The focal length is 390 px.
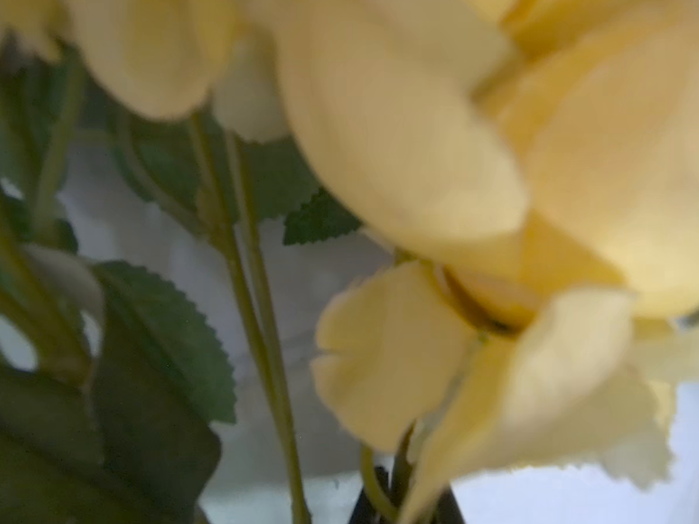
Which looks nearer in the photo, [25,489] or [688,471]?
[25,489]

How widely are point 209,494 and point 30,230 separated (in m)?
0.070

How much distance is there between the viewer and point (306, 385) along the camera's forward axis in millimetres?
100

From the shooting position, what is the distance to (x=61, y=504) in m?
0.058

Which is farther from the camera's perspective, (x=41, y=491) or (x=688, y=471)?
(x=688, y=471)

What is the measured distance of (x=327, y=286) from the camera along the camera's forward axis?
0.320 feet

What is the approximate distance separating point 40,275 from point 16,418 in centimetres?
1.8

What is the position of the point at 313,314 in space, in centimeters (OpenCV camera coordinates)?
(-0.8, 1.2, 9.8)

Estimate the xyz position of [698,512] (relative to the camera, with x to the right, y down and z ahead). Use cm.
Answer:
(11.0, 7.4, 10.8)

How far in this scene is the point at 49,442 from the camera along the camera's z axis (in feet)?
0.195

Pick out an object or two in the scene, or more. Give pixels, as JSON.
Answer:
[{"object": "blurred yellow bloom", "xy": [651, 160]}]

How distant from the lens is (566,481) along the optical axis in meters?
0.106

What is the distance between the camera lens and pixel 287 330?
0.099 metres

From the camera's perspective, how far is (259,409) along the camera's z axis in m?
0.101

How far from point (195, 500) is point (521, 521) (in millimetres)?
89

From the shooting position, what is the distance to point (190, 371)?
0.234 ft
